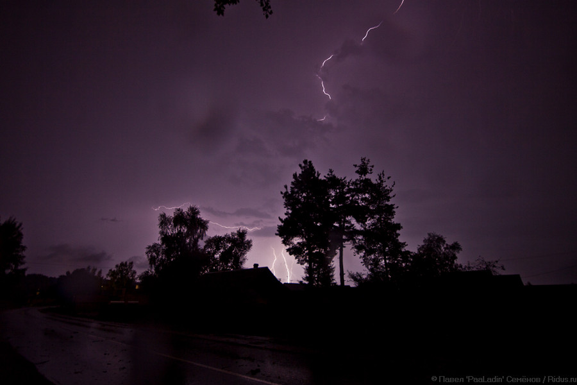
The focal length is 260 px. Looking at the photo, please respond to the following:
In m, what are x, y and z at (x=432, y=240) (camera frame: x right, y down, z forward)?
(28.92, 9.73, 52.66)

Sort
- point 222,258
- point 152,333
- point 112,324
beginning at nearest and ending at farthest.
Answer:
point 152,333 → point 112,324 → point 222,258

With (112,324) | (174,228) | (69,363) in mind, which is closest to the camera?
(69,363)

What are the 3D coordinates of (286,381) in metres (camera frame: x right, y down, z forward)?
(-0.04, 4.72, 6.55)

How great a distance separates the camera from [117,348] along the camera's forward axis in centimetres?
1134

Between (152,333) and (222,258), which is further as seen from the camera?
(222,258)

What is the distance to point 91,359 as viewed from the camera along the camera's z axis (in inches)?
360

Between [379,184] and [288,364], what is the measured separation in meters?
27.2

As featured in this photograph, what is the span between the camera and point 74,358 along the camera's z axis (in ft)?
30.5

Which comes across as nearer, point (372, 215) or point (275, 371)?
point (275, 371)

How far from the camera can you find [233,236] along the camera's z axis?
6950 cm

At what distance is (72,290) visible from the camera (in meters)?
74.0

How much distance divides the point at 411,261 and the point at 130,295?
44.9 metres

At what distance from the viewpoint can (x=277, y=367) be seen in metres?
8.09

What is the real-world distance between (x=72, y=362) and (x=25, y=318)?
1166 inches

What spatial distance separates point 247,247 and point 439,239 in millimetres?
44973

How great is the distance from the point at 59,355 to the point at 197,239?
133ft

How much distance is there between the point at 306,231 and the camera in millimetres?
32156

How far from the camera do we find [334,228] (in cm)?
3077

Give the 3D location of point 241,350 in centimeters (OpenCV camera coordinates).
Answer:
(-203, 679, 1130)

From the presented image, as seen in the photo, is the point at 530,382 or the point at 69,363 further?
the point at 69,363

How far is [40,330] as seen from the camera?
1747 cm

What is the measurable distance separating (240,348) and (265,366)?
3.99m
